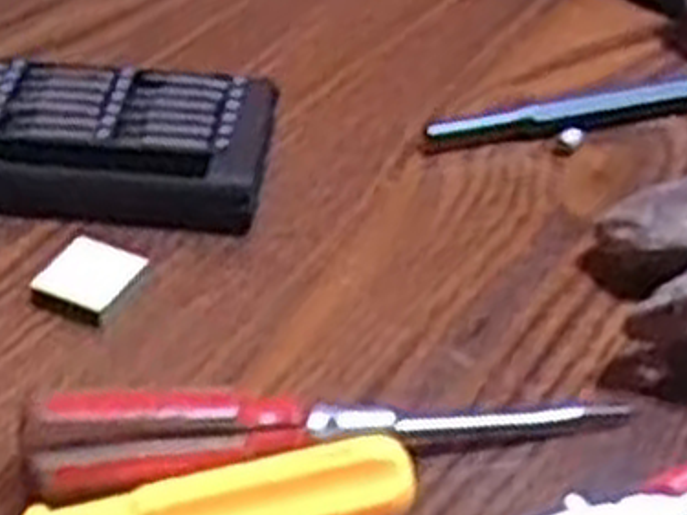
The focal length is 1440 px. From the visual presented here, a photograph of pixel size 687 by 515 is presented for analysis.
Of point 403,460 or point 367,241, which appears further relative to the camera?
point 367,241

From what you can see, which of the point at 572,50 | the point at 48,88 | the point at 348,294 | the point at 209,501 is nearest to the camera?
the point at 209,501

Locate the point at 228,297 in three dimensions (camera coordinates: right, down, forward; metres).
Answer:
(-0.031, 0.011, 0.385)

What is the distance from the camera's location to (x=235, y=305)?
0.382m

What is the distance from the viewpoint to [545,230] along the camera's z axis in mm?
414

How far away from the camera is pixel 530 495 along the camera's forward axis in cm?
33.5

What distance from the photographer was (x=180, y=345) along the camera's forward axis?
37.1 cm

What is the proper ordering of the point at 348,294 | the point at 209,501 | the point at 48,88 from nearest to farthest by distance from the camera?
the point at 209,501 → the point at 348,294 → the point at 48,88

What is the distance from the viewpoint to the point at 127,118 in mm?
426

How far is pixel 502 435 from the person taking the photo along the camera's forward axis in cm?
34.5

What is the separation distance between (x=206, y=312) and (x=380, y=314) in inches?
1.81

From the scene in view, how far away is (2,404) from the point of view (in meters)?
0.348

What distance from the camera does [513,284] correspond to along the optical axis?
0.392 m

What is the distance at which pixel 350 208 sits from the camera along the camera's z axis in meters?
0.417

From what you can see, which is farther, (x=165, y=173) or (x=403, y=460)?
(x=165, y=173)

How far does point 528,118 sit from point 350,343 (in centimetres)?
11.2

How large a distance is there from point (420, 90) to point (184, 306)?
0.126 meters

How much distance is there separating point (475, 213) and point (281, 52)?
0.355ft

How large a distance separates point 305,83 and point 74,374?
0.506 ft

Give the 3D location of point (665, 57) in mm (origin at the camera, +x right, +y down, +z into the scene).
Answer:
(107, -67, 490)

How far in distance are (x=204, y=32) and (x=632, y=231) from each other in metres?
0.178

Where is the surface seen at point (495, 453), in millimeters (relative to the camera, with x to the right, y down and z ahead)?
(36, 46, 345)

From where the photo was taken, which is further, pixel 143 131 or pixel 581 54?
pixel 581 54
